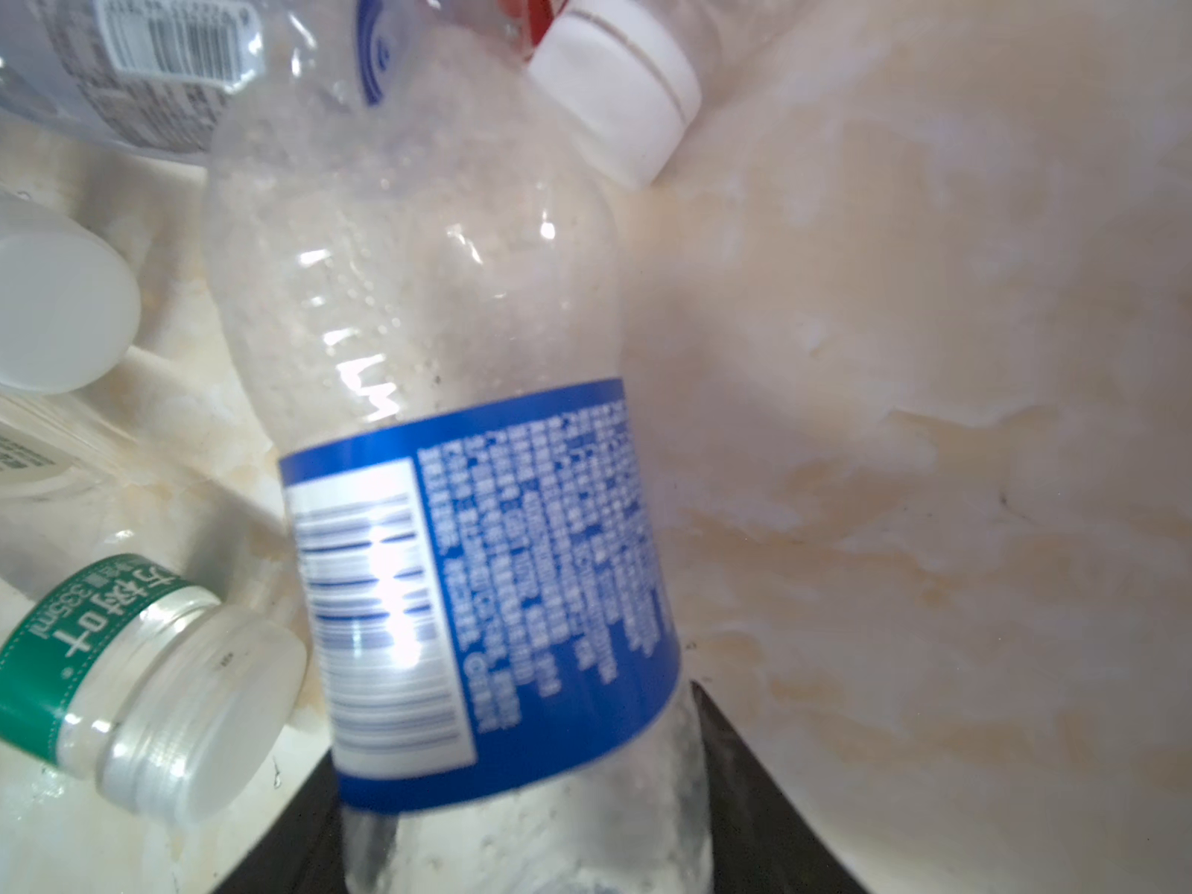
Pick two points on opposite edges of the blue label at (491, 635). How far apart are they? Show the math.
Actual span ≈ 4.1 cm
Opposite edges: (443, 415), (524, 784)
Span in the image = √((524 − 443)² + (784 − 415)²) = 378 px
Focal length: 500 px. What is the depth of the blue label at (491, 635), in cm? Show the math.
Depth = focal length × actual span / span in the image = 500 × 4.1 / 378 = 5.4 cm
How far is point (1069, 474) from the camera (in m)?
0.097
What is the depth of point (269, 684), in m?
0.114
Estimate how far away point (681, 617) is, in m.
0.113
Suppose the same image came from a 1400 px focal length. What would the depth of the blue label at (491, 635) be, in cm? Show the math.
Depth = focal length × actual span / span in the image = 1400 × 4.1 / 378 = 15.2 cm
